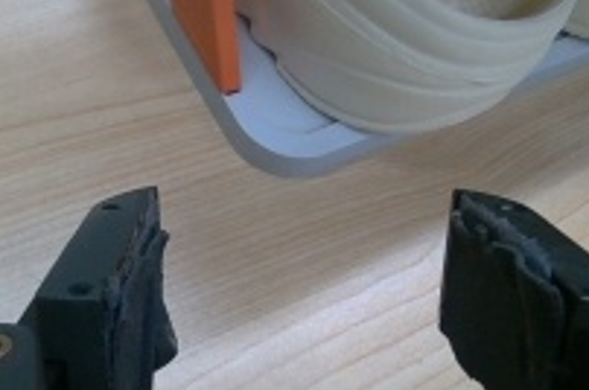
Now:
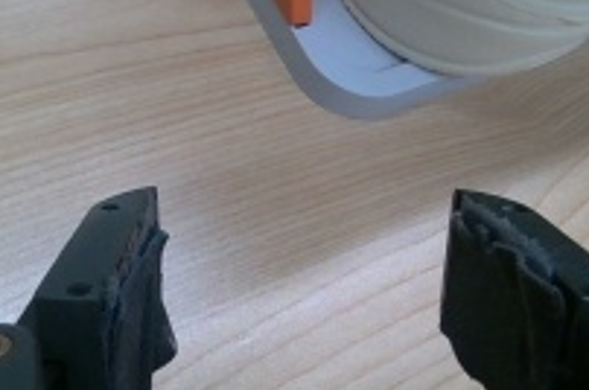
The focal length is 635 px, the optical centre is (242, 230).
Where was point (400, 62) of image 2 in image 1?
[331, 123]
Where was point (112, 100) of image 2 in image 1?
[52, 171]
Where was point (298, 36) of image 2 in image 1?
[229, 103]
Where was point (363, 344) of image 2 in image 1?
out of view
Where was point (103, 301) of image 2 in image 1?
on the gripper
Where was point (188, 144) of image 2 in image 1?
hidden
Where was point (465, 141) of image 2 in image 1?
[399, 193]
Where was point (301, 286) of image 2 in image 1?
[233, 344]
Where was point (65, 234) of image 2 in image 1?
[3, 303]
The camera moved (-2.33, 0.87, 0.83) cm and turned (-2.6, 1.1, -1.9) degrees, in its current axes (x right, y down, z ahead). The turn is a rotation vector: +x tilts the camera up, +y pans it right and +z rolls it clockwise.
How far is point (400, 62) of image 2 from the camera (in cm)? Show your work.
Same point in image 1: (331, 123)
Lens distortion: small
Corrected for the turn = (331, 123) rotated by (2.6, -1.1, 1.9) degrees = (323, 96)
Shift in x = 323 - 400 = -77 px
Pixels from centre = 323 - 242 = 81 px
Depth = (focal length * move right - pixels from centre * move ahead) / shift = (635 * (-2.33) - 81 * 0.83) / (-77) = (-1479.55 - 67.23) / (-77) = -1546.78 / (-77) = 20.1 cm
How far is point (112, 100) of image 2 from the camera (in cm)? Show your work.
Same point in image 1: (52, 171)
Lens distortion: small
Corrected for the turn = (52, 171) rotated by (2.6, -1.1, 1.9) degrees = (40, 135)
Shift in x = 40 - 112 = -72 px
Pixels from centre = 40 - 242 = -202 px
Depth = (focal length * move right - pixels from centre * move ahead) / shift = (635 * (-2.33) - (-202) * 0.83) / (-72) = (-1479.55 - (-167.66)) / (-72) = -1311.89 / (-72) = 18.2 cm
